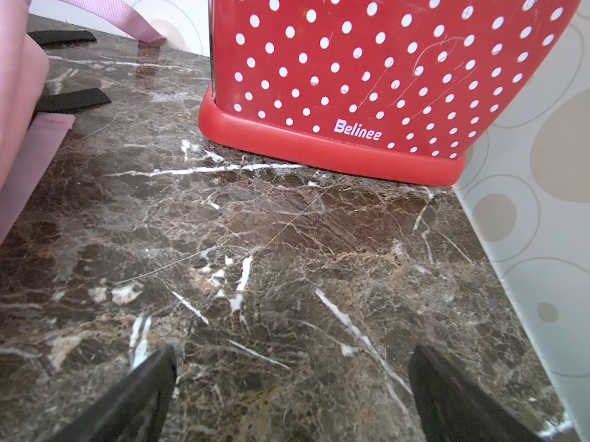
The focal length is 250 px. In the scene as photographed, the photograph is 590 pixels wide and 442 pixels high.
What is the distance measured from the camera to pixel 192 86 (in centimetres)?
29.4

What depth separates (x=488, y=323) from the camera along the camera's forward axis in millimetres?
204

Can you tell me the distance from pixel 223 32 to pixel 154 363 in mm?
186

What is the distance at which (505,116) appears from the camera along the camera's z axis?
1.042 ft

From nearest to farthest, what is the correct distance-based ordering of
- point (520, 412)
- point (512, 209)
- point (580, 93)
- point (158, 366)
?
point (158, 366)
point (520, 412)
point (580, 93)
point (512, 209)

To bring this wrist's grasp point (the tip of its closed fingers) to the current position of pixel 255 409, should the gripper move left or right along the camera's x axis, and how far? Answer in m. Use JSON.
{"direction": "left", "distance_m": 0.022}

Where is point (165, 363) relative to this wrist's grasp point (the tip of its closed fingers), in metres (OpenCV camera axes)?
(-0.046, -0.003, -0.007)

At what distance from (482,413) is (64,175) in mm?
269

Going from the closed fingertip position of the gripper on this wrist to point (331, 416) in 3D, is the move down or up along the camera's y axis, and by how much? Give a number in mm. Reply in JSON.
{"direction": "down", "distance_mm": 55}

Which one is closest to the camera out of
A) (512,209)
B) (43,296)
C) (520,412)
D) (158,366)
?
(158,366)

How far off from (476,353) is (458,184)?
264 millimetres

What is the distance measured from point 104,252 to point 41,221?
0.048 metres

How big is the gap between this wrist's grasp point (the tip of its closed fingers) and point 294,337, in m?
0.070

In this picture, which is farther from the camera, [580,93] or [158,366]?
[580,93]

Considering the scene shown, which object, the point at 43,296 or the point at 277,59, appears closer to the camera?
the point at 43,296

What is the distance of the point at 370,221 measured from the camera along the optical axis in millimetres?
237

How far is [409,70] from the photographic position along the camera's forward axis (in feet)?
0.596

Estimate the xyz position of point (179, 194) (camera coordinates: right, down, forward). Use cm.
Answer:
(-9.5, -2.1, 20.4)

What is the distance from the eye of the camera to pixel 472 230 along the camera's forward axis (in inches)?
10.44

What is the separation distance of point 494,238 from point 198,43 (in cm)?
47.4

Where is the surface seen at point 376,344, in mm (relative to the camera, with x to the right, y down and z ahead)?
(57, 80, 173)

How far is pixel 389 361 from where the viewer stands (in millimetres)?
168

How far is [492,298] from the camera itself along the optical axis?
0.721 ft

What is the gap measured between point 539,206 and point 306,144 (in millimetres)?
267

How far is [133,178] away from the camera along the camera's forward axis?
20.2 centimetres

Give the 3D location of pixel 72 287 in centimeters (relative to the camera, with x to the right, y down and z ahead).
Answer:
(-13.5, 3.8, 14.9)

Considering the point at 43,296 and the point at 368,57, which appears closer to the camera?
the point at 43,296
